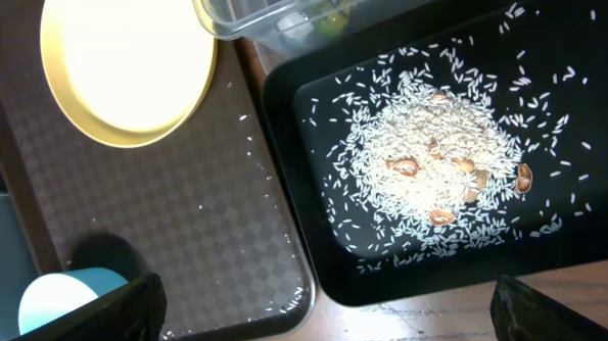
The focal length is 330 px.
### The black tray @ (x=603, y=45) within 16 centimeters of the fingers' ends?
Nope

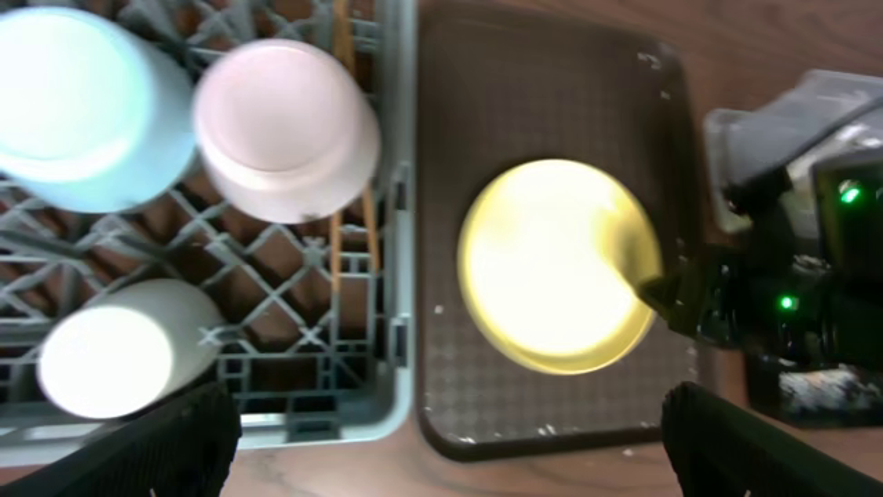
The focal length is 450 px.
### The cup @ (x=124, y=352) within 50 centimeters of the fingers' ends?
Yep

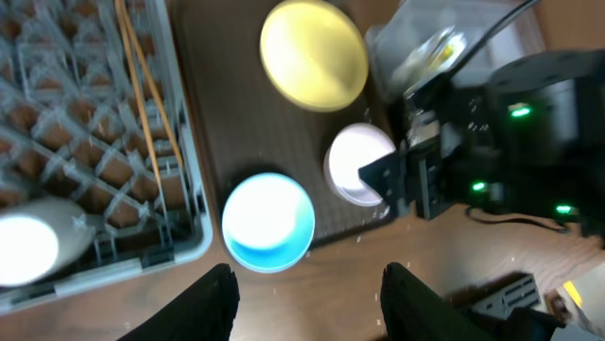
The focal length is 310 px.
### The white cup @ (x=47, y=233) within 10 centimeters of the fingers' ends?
Nope

